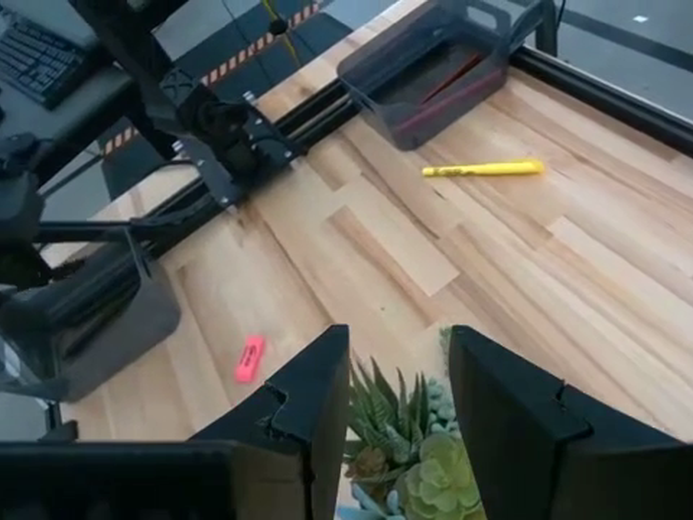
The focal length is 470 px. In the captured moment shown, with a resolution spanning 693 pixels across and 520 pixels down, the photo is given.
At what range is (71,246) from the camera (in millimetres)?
708

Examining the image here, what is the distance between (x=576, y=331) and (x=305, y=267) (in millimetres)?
300

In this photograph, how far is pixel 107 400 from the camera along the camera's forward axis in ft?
1.826

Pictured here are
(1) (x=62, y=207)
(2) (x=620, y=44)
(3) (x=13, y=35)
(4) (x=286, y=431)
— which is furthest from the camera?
(1) (x=62, y=207)

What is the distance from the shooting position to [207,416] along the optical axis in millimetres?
497

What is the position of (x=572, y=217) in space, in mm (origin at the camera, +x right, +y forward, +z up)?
(231, 472, 44)

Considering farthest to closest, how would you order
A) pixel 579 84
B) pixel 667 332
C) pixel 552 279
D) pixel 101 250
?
pixel 101 250 > pixel 579 84 > pixel 552 279 > pixel 667 332

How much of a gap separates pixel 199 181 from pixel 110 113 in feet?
1.070

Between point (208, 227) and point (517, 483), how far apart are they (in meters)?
0.632

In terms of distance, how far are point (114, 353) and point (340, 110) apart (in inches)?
17.12

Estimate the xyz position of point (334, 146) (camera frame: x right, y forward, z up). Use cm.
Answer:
(-1.7, 66.1, 15.9)

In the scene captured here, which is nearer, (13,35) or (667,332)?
(667,332)

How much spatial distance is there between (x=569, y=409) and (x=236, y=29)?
2.910m

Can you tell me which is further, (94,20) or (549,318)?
(94,20)

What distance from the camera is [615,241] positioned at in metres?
0.442

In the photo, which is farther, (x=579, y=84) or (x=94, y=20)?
(x=579, y=84)

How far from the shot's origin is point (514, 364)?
3.25 inches

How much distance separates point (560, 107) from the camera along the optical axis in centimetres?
55.6

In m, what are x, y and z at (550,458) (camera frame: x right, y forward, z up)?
(0.027, 0.061, -0.027)

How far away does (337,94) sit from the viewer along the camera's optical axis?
699 millimetres

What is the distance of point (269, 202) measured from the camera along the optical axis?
2.114ft

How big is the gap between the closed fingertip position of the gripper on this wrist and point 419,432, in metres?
0.247

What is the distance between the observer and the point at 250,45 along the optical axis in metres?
2.427

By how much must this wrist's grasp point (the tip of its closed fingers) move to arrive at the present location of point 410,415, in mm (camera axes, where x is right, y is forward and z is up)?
(33, 227, -92)

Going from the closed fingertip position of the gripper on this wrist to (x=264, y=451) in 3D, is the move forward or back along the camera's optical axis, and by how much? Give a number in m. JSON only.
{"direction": "back", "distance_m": 0.066}

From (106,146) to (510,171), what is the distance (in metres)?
2.683

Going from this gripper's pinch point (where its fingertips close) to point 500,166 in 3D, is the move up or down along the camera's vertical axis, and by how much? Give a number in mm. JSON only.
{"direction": "up", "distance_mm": 125}
